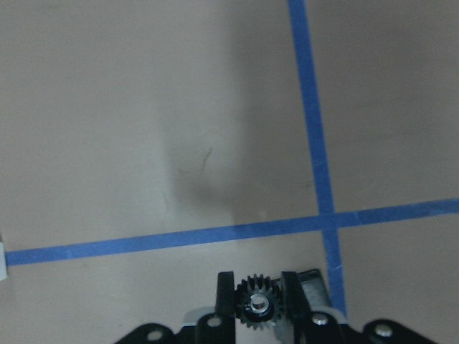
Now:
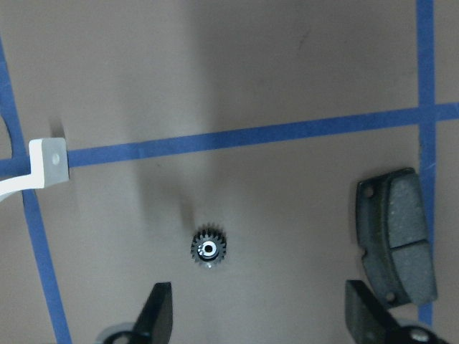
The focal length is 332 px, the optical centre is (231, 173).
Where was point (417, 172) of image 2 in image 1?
[324, 273]
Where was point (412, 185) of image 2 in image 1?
[316, 289]
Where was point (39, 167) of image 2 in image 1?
out of view
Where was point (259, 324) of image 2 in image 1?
out of view
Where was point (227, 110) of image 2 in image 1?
[143, 218]
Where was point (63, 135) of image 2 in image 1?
[1, 240]
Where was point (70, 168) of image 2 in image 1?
[9, 266]
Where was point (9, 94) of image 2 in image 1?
out of view
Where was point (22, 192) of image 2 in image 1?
out of view
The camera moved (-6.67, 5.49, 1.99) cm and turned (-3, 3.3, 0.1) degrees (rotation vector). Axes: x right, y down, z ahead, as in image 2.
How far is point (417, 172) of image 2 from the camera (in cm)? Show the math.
Match in image 1: (324, 273)
Lens distortion: small
Corrected for the turn = (324, 273) rotated by (3, -3.3, -0.1) degrees = (303, 253)
Parallax in x = 303 - 417 = -114 px
Pixels from centre = 303 - 231 = 72 px
Depth = (focal length * move right - pixels from centre * move ahead) / parallax = (332 * (-6.67) - 72 * 1.99) / (-114) = (-2214.44 - 143.28) / (-114) = -2357.72 / (-114) = 20.7 cm
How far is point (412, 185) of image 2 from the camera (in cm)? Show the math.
Match in image 1: (316, 289)
Lens distortion: small
Corrected for the turn = (316, 289) rotated by (3, -3.3, -0.1) degrees = (295, 268)
Parallax in x = 295 - 412 = -117 px
Pixels from centre = 295 - 231 = 64 px
Depth = (focal length * move right - pixels from centre * move ahead) / parallax = (332 * (-6.67) - 64 * 1.99) / (-117) = (-2214.44 - 127.36) / (-117) = -2341.8 / (-117) = 20.0 cm
